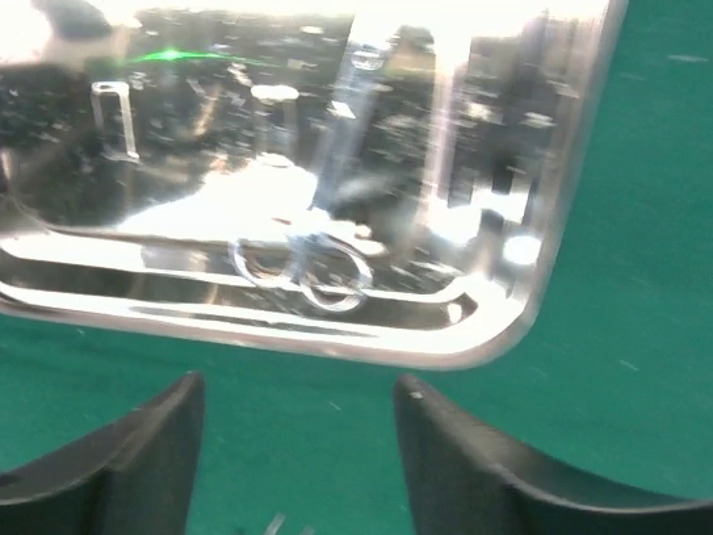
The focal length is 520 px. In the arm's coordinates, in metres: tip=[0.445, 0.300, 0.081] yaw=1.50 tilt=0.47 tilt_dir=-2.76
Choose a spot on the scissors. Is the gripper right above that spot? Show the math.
Scissors: pixel (367, 51)
Spot straight below the gripper: (332, 302)
Offset right in the image ≈ 0.010 m
Offset up in the image ≈ 0.087 m
Image right, in the arm's axes = (cos(yaw), sin(yaw)) = (cos(1.50), sin(1.50)) = (0.071, 0.997)
Image up, in the arm's axes = (-sin(yaw), cos(yaw)) = (-0.997, 0.071)
Move = offset right * image right + offset up * image up = 0.010 * (0.071, 0.997) + 0.087 * (-0.997, 0.071) = (-0.086, 0.016) m
New position = tip + move = (0.445, 0.300) + (-0.086, 0.016) = (0.359, 0.316) m
Distance to move = sqrt((-0.086)^2 + 0.016^2) = 0.087 m
Lined up (within 0.02 m)? 0.087 >= 0.02, so no
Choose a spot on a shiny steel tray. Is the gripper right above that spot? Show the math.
Shiny steel tray: pixel (338, 178)
Spot straight below the gripper: (332, 302)
Offset right in the image ≈ 0.002 m
Offset up in the image ≈ 0.048 m
Image right, in the arm's axes = (cos(yaw), sin(yaw)) = (cos(1.50), sin(1.50)) = (0.071, 0.997)
Image up, in the arm's axes = (-sin(yaw), cos(yaw)) = (-0.997, 0.071)
Move = offset right * image right + offset up * image up = 0.002 * (0.071, 0.997) + 0.048 * (-0.997, 0.071) = (-0.048, 0.005) m
New position = tip + move = (0.445, 0.300) + (-0.048, 0.005) = (0.397, 0.305) m
Distance to move = sqrt((-0.048)^2 + 0.005^2) = 0.048 m
Lined up (within 0.02 m)? 0.048 >= 0.02, so no
